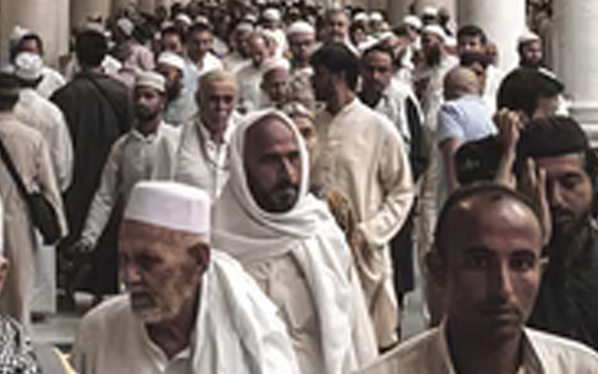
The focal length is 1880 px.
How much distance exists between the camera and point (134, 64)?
16.2 meters

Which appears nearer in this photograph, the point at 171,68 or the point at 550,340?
the point at 550,340

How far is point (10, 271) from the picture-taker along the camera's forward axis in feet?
31.3

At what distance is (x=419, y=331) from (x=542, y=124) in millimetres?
5687

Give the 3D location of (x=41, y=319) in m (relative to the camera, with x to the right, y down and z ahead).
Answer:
(-1.60, 0.83, 11.63)

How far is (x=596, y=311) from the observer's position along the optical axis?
468 cm

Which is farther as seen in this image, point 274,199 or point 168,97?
point 168,97

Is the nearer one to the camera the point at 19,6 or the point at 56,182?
the point at 56,182

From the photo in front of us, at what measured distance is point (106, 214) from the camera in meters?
9.40

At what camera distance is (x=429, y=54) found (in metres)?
13.8

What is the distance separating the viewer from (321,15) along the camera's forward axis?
3094 cm

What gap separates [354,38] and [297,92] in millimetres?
9757

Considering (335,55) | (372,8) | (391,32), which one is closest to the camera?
(335,55)

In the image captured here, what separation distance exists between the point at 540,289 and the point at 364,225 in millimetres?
2832

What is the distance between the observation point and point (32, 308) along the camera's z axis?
11249 millimetres

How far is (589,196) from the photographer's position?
5011mm

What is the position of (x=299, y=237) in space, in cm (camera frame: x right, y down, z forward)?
(0, 15, 555)

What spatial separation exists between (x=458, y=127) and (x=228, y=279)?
4.96m

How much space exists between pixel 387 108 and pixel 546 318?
239 inches

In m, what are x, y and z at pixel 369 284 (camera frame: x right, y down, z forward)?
(0.28, 0.39, 7.51)

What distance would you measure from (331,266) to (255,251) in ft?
0.81

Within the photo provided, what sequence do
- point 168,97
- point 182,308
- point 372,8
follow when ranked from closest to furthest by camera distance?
point 182,308, point 168,97, point 372,8

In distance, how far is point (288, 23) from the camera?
2655 cm
